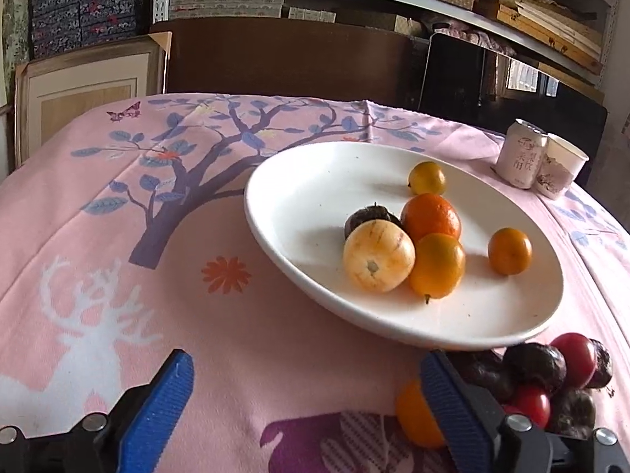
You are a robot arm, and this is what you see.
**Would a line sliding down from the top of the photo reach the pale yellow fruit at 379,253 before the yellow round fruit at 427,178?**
no

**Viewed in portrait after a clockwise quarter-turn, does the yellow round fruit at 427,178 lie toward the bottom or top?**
bottom

